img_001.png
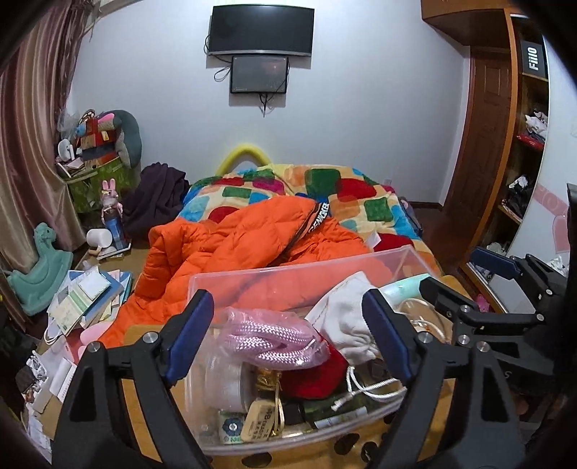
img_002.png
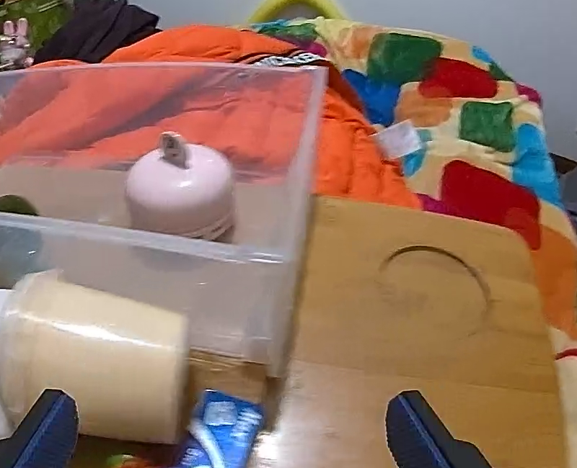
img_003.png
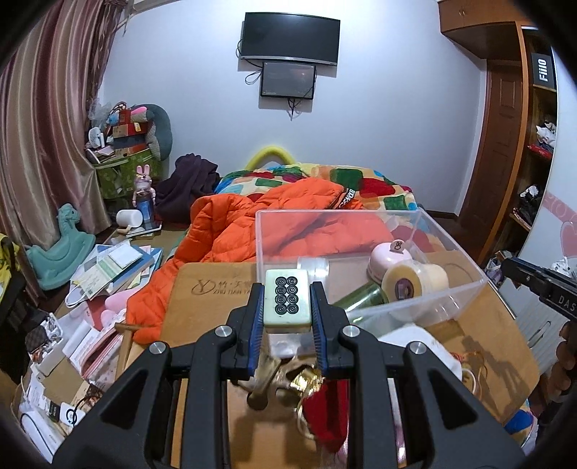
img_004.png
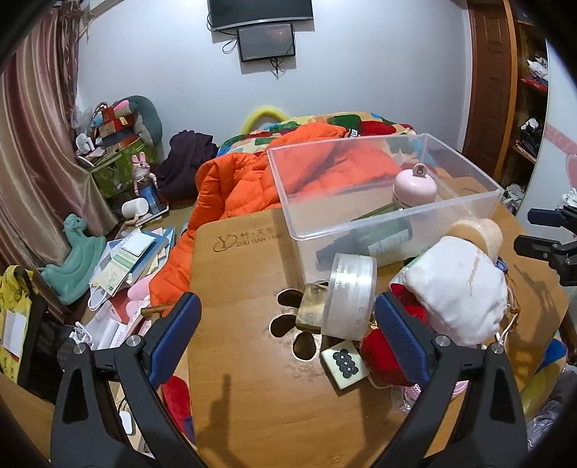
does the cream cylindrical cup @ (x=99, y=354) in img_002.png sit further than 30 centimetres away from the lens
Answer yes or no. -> no
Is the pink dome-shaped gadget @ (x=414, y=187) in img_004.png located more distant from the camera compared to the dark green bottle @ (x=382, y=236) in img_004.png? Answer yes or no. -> yes
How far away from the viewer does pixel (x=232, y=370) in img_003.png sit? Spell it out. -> six centimetres
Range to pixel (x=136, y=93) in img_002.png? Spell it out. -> twenty-seven centimetres
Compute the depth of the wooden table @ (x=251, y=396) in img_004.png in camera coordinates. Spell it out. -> thirteen centimetres
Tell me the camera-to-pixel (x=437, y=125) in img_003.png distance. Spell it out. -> one hundred fifty-nine centimetres
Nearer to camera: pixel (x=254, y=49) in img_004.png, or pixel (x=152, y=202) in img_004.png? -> pixel (x=152, y=202) in img_004.png
